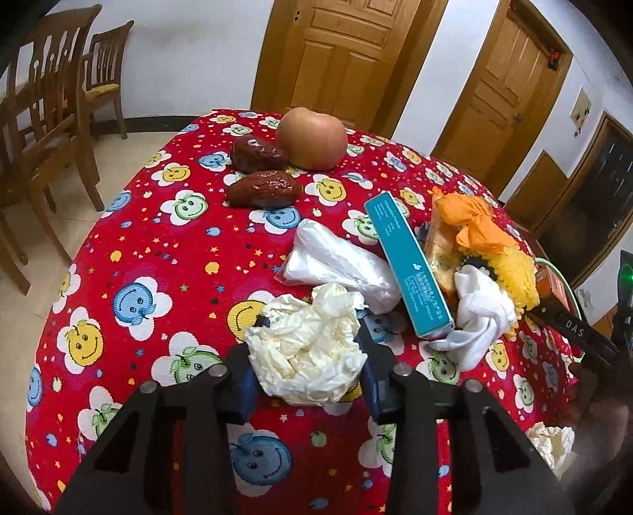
**Estimate the depth separation of point (395, 159) relative to point (370, 341). [centimeters] Roughly is fine.**
It's 22 cm deeper.

**Distance between point (262, 57) and point (466, 256) please
[centimeters] Roughly is fine.**
Roughly 155 cm.

**Point (306, 113) or point (466, 256), which one's closer?**
Pretty sure it's point (466, 256).

**What distance separates point (343, 85) from the camera (centimeters)? Roughly is fine.**
138 cm from the camera.

